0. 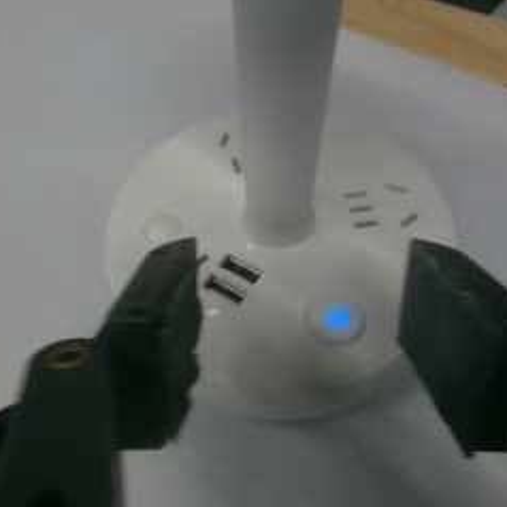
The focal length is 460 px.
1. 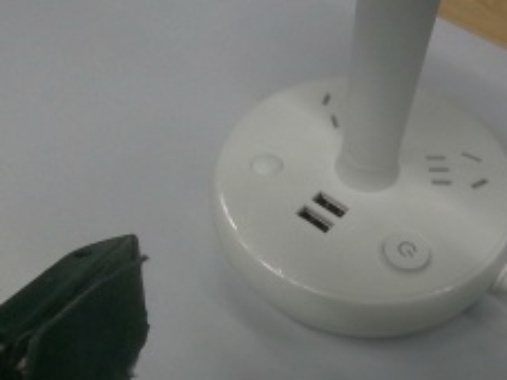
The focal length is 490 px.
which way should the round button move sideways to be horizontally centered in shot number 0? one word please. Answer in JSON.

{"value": "left"}

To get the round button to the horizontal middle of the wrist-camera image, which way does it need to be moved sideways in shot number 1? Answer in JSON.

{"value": "left"}

